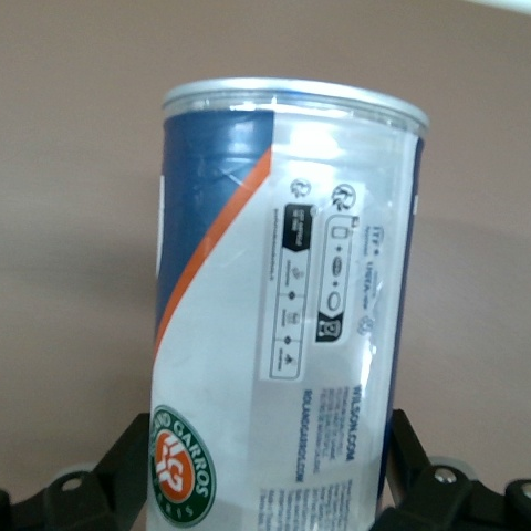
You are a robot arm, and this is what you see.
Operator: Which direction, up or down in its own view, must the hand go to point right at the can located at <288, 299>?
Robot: up
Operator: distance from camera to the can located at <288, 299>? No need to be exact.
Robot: 10 cm
